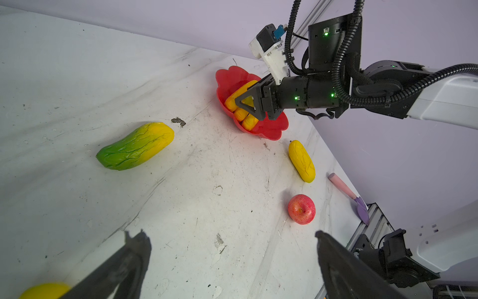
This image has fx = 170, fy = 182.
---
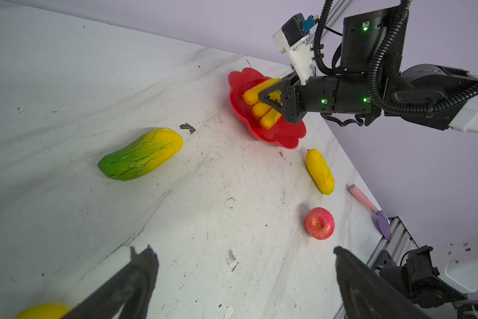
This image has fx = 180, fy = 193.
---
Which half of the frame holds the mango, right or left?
Left.
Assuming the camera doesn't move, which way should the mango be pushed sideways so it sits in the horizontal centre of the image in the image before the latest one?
Right.
